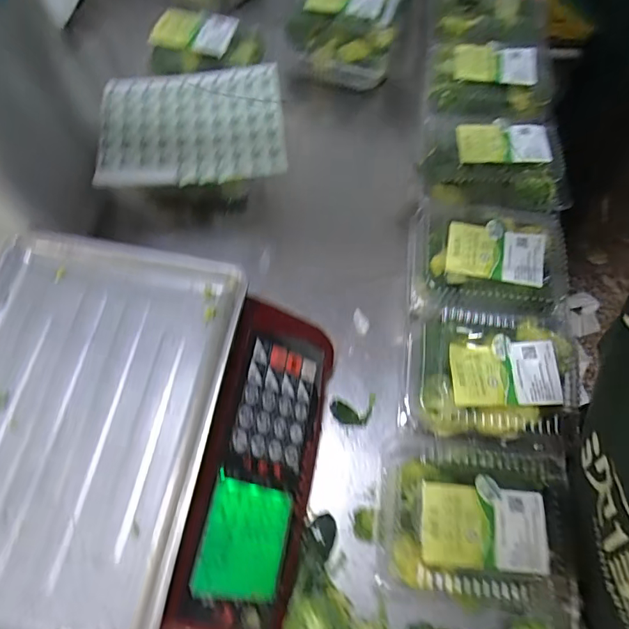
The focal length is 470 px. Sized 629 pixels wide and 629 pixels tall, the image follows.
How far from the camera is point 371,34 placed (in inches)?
25.79

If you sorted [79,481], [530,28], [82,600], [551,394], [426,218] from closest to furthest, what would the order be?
[82,600]
[79,481]
[551,394]
[426,218]
[530,28]

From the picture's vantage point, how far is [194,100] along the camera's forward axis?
0.56 m

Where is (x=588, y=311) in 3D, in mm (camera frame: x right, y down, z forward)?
(871, -9, 1511)

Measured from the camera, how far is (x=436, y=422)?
46.1 centimetres

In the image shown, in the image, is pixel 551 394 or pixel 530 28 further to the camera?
pixel 530 28

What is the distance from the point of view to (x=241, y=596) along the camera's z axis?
1.317 feet

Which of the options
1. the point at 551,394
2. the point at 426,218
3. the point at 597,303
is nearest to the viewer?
the point at 551,394

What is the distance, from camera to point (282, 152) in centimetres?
53.9

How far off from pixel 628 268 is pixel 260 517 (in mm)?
1622

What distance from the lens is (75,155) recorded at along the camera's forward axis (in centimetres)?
50.8

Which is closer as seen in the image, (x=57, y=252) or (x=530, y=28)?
(x=57, y=252)

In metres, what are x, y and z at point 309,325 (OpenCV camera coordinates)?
(-0.006, 0.011, 0.513)

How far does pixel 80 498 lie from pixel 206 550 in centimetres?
10.9

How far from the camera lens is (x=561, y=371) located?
45.7 cm

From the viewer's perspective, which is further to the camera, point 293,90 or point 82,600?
point 293,90

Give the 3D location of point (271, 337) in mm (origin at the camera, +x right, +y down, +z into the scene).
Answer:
(-43, 23, 479)

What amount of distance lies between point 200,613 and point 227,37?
658 mm

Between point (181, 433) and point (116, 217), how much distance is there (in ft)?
1.05

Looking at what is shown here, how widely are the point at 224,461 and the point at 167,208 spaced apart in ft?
1.15

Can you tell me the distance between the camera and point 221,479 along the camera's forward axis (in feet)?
1.36

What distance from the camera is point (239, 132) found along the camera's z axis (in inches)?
21.54

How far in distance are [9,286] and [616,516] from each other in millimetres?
519
